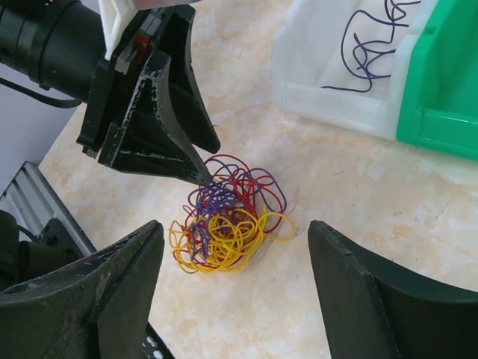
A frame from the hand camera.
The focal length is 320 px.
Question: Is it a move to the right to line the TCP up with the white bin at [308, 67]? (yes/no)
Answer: yes

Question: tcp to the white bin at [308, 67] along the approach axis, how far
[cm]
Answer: The approach-axis offset between the TCP and the white bin at [308, 67] is 21.3 cm.

